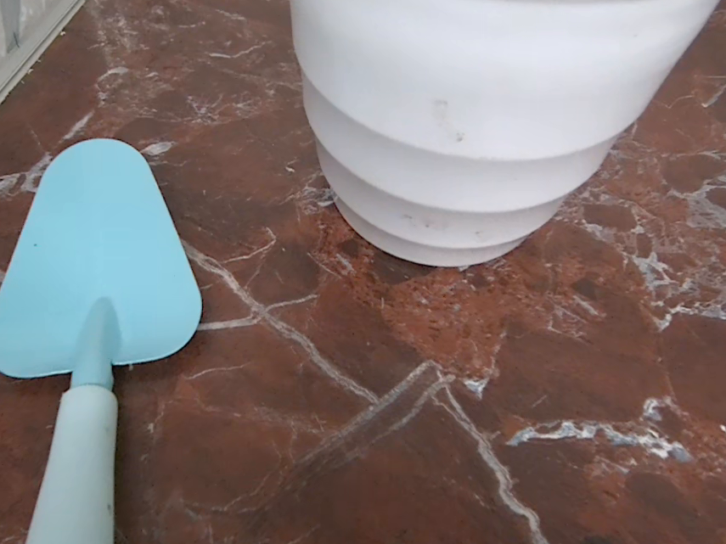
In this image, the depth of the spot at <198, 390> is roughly 18.8cm.
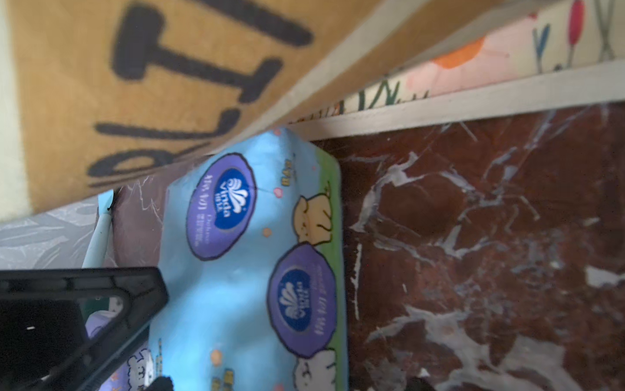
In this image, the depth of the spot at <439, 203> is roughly 12.4cm.
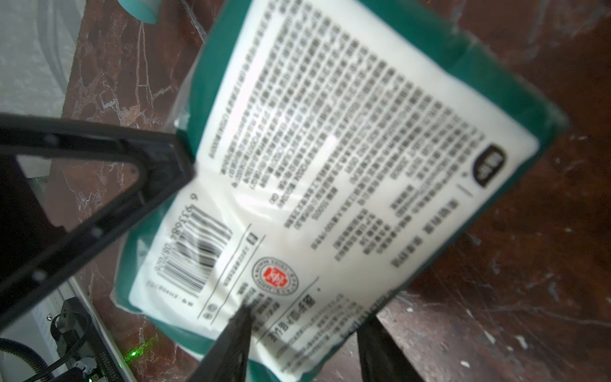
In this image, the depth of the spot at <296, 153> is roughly 6.6cm.
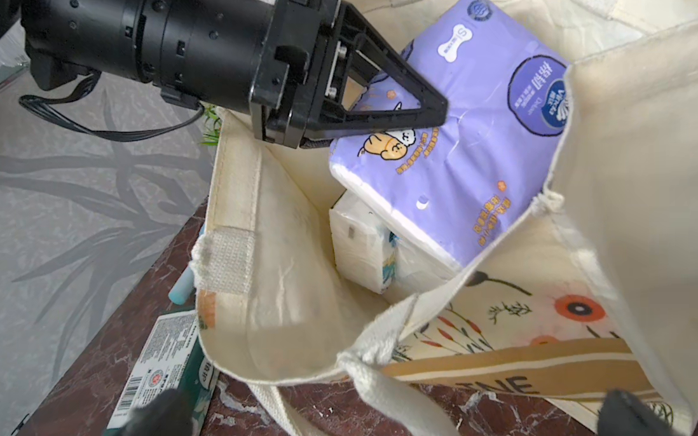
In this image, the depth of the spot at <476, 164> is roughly 23.4cm.
